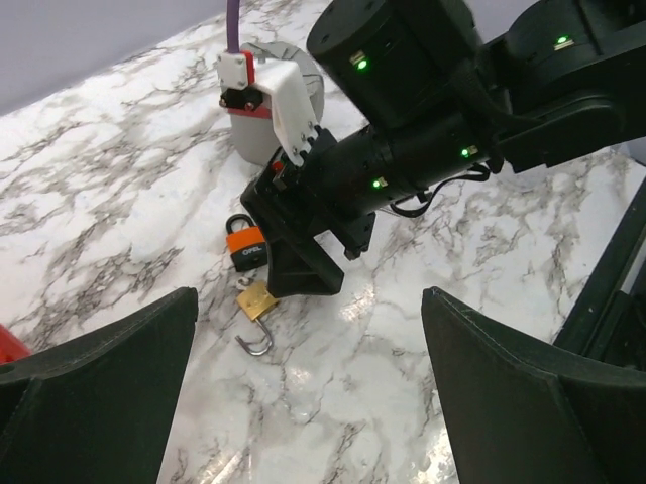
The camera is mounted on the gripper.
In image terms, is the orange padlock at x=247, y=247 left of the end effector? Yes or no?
yes
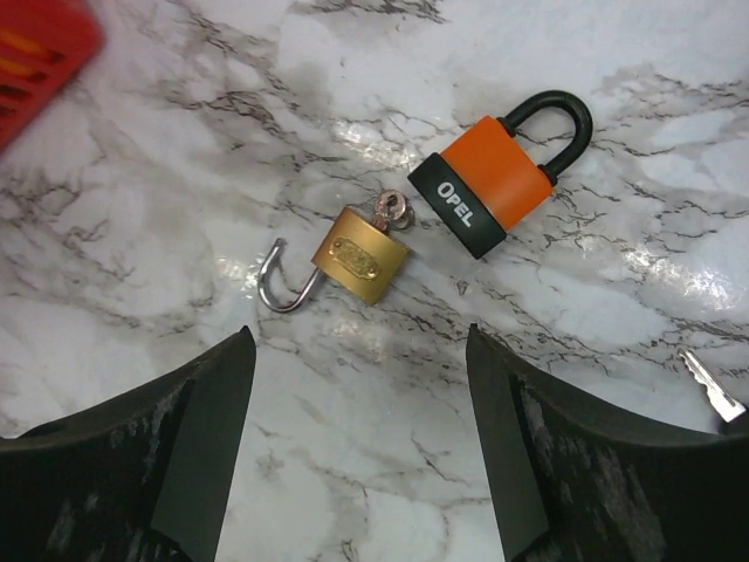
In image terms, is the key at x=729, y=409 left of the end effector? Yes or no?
no
